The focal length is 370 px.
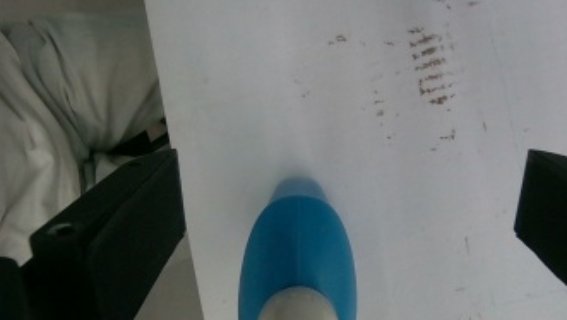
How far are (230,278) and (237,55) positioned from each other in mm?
194

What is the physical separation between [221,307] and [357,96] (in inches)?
8.59

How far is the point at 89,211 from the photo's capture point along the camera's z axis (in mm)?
70

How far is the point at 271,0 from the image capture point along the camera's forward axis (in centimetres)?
32.4

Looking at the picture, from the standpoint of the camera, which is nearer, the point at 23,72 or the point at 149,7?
the point at 149,7

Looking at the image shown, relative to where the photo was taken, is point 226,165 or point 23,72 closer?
point 226,165

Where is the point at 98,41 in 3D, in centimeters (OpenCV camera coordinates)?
(-21.7, -14.0, 44.9)

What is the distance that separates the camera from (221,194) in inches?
13.00

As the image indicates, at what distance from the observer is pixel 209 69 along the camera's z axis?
0.328 metres

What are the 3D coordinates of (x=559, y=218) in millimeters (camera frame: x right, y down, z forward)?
(62, 13, 79)

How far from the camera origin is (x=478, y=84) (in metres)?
0.318

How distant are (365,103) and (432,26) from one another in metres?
0.093

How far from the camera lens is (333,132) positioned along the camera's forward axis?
324 millimetres

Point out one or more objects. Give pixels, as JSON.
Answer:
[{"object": "bottle", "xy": [298, 254]}]

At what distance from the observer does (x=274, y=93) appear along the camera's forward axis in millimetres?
326

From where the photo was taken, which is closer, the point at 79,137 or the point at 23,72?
the point at 23,72

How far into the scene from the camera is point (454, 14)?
0.318 meters

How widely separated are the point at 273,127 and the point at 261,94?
30 millimetres
